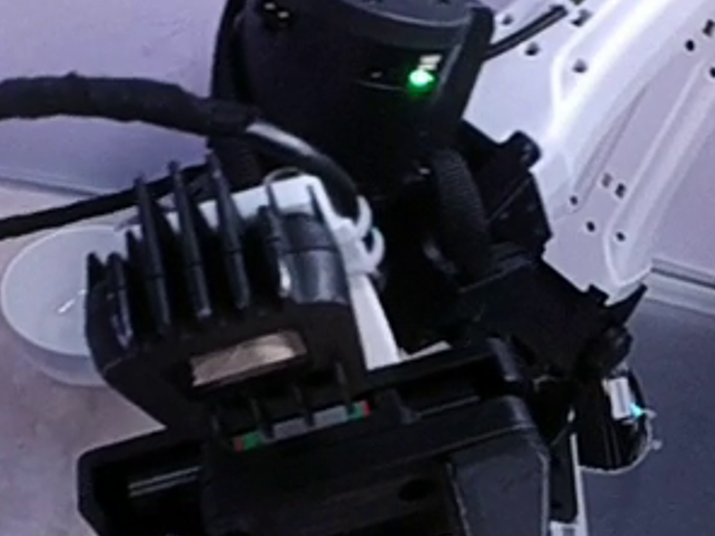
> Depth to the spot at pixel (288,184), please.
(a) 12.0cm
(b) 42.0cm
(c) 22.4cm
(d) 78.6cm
(a)
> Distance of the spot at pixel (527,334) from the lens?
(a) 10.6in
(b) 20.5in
(b)
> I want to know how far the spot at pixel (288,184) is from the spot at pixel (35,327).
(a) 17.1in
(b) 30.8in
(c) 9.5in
(a)
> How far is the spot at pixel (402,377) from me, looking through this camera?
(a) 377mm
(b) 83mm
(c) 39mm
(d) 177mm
(d)
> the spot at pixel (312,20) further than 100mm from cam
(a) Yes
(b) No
(a)
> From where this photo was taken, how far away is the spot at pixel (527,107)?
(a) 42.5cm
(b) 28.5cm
(b)
